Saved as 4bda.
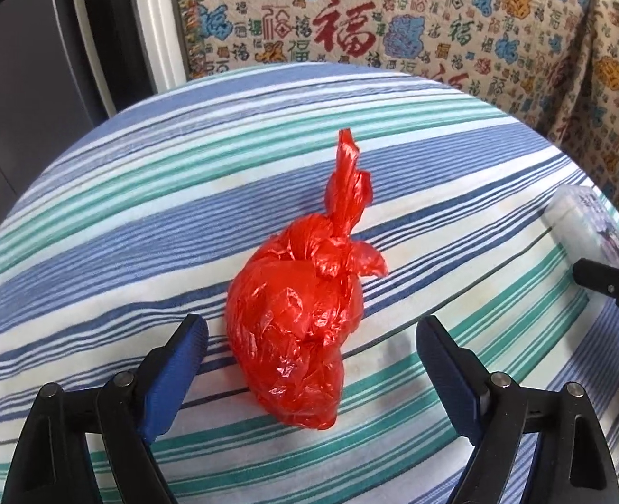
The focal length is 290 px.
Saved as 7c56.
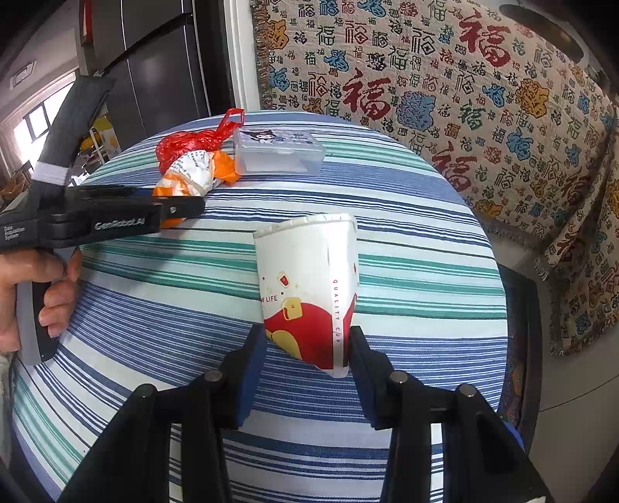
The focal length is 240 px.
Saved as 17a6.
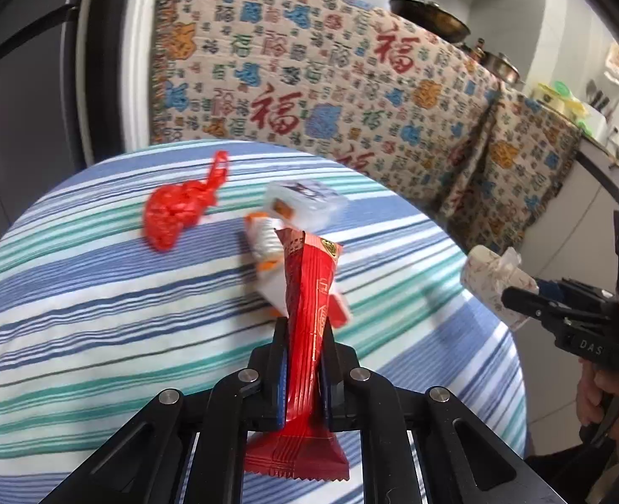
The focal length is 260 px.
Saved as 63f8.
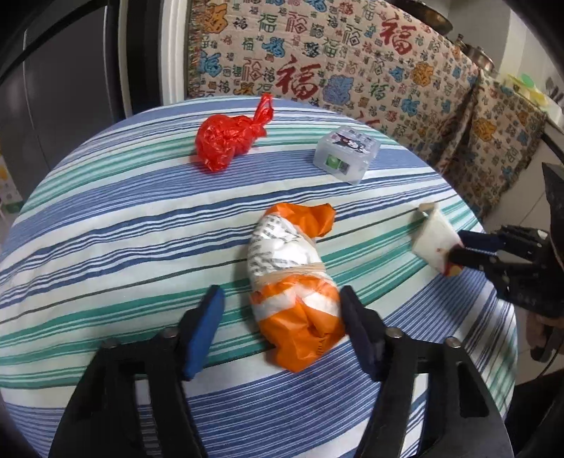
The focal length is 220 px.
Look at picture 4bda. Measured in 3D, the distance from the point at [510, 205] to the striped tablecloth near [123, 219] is 28.0 cm.
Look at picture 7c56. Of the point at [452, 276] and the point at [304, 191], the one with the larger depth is the point at [304, 191].
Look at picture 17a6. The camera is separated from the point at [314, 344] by 9.7 cm.
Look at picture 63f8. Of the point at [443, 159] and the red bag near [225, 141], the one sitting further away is the point at [443, 159].
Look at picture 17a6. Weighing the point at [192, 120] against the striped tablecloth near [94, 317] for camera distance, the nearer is the striped tablecloth near [94, 317].
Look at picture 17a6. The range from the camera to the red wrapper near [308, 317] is 10.3 cm.
